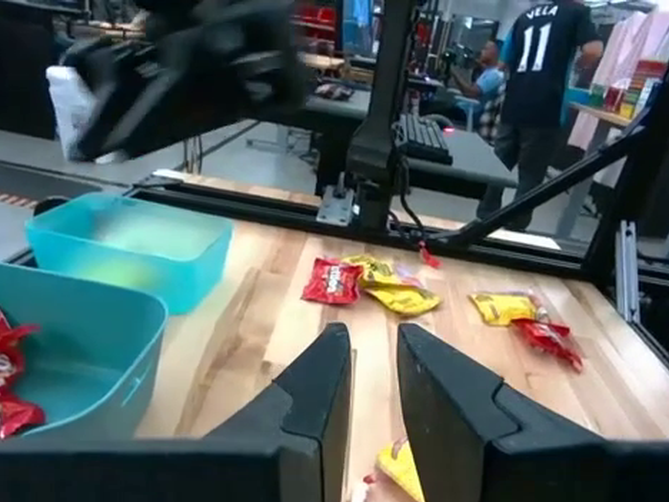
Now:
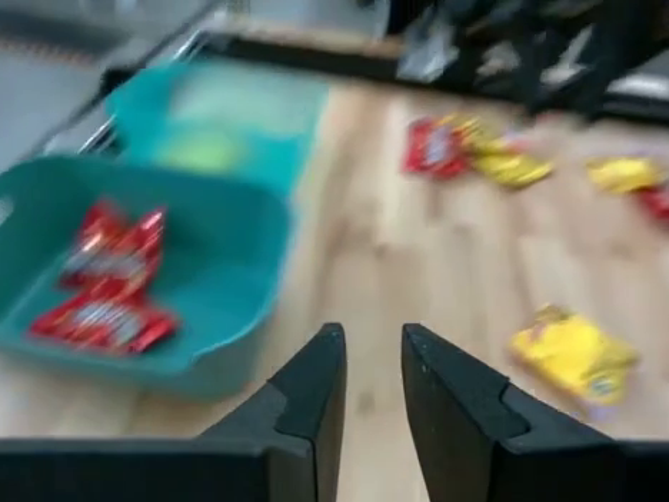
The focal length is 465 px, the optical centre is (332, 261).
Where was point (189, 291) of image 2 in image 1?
[59, 395]
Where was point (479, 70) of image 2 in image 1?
[383, 220]
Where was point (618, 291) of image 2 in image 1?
hidden
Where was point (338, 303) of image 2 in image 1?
[211, 413]
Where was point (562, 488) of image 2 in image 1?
on the gripper
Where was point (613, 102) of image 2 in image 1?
[497, 249]
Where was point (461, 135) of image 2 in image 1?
[360, 268]
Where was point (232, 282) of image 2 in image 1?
[107, 389]
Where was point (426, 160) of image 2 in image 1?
[325, 290]
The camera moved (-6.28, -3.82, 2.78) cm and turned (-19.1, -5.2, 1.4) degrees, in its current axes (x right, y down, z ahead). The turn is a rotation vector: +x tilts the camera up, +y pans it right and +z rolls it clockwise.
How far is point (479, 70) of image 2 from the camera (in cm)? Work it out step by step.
Same point in image 1: (383, 220)
Lens distortion: small
Corrected for the turn = (383, 220) rotated by (19.1, 5.2, -1.4) degrees = (430, 49)
Parallax in x = 430 - 479 = -49 px
Pixels from centre = 430 - 332 = 98 px
Depth = (focal length * move right - pixels from centre * move ahead) / parallax = (465 * (-6.28) - 98 * 2.78) / (-49) = (-2920.2 - 272.44) / (-49) = -3192.64 / (-49) = 65.2 cm
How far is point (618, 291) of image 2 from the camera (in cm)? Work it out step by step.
Same point in image 1: hidden, so can't triangulate
Depth by eye ≈ 39.7 cm
